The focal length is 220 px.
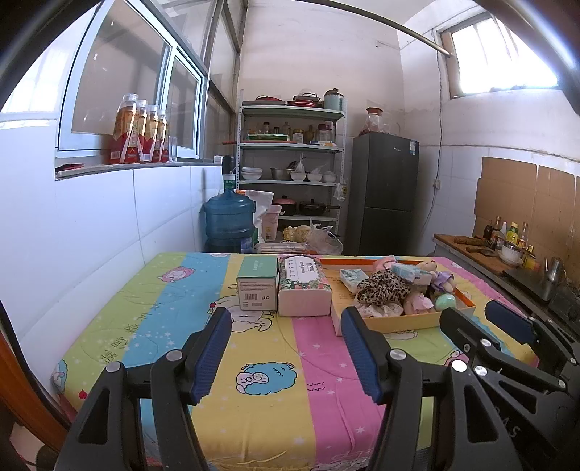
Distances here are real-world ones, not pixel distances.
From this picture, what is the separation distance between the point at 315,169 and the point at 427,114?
1413 mm

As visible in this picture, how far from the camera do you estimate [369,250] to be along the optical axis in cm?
206.0

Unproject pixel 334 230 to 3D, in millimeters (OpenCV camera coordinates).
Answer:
(461, -223, 2180)

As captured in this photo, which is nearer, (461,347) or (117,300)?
(461,347)

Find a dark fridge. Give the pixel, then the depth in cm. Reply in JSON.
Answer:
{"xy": [386, 192], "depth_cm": 186.0}

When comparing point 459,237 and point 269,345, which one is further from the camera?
point 459,237

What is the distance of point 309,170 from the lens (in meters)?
2.216

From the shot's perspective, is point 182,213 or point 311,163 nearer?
point 182,213

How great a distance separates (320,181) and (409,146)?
948 mm

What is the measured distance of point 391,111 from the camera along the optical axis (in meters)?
2.057

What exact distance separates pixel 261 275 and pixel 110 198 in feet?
1.217

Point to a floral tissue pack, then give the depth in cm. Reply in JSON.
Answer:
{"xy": [303, 286], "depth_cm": 34.0}

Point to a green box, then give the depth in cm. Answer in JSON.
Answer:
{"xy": [257, 283], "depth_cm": 34.9}

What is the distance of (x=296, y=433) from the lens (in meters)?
0.170

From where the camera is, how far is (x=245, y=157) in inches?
86.00

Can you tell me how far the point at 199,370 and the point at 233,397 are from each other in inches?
7.15

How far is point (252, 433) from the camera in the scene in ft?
0.547

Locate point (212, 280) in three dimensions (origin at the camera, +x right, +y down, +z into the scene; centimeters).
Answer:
(-16.1, 5.8, 46.0)

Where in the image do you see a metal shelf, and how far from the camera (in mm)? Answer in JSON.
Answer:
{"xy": [290, 182], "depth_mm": 1992}

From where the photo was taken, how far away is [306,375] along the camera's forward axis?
0.246m

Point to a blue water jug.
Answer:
(229,223)

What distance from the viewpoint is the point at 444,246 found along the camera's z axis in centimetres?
108.3
